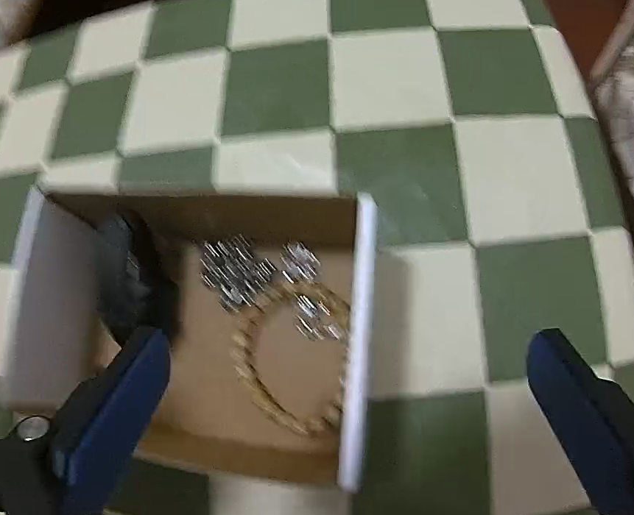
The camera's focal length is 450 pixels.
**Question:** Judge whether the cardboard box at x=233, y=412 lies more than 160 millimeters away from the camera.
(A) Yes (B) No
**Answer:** (A) Yes

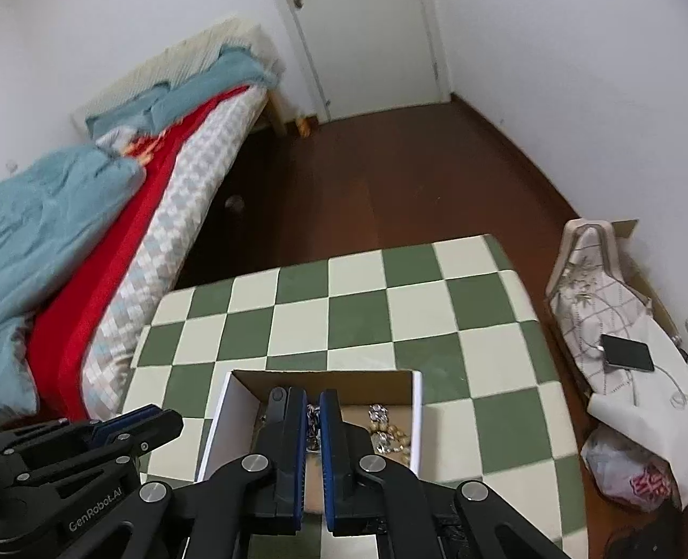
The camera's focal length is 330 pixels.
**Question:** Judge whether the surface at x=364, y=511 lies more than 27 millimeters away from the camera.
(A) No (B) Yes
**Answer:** (B) Yes

